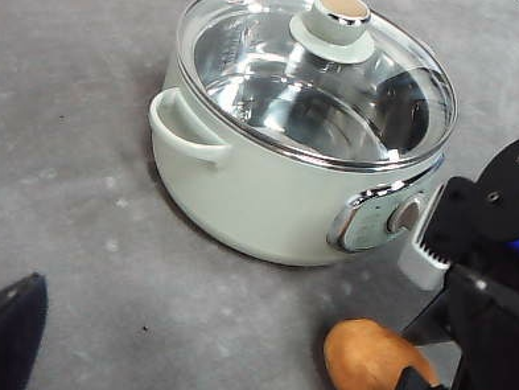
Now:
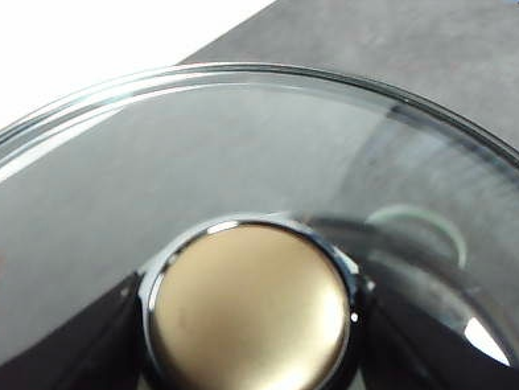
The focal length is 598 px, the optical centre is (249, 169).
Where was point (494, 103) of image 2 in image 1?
[495, 63]
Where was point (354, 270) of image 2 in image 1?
moved
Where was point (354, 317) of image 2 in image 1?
moved
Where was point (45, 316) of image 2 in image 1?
out of view
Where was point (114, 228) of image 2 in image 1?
out of view
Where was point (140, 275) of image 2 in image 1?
moved
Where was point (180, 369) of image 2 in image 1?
moved
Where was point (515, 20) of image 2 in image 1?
out of view
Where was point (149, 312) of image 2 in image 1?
moved
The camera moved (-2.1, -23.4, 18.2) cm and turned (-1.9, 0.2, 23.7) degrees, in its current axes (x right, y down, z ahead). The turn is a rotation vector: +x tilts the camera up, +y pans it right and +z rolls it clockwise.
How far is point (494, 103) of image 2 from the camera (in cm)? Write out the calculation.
In image 1: (495, 63)
Lens distortion: small
Corrected for the turn = (495, 63) rotated by (1.9, -0.2, -23.7) degrees = (427, -47)
Shift in y = -47 - 103 = -150 px
Pixels from centre = -47 - 169 = -216 px
Depth = (focal length * move down - pixels from centre * move ahead) / shift = (598 * (-23.4) - (-216) * 18.2) / (-150) = (-13993.2 - (-3931.2)) / (-150) = -10062 / (-150) = 67.1 cm
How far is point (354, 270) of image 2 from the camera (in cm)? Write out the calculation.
In image 1: it moved, so can't triangulate
Depth ≈ 12.2 cm
